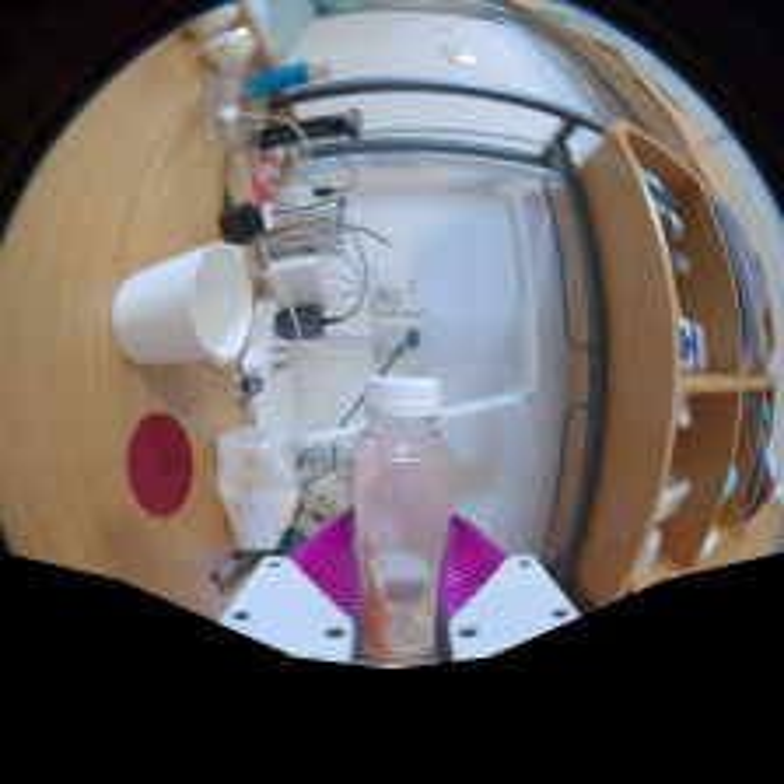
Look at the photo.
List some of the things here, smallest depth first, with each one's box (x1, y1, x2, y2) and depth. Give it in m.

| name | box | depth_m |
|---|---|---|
| white cup | [112, 242, 252, 368] | 0.130 |
| dark red round coaster | [126, 413, 192, 518] | 0.187 |
| black power adapter | [220, 200, 273, 245] | 0.263 |
| white power adapter | [270, 256, 329, 308] | 0.360 |
| grey metal frame | [270, 77, 609, 592] | 0.362 |
| white power adapter | [273, 186, 315, 210] | 0.370 |
| black power adapter | [273, 304, 329, 340] | 0.380 |
| white wall socket | [374, 266, 424, 315] | 0.468 |
| white wall socket | [374, 315, 427, 371] | 0.480 |

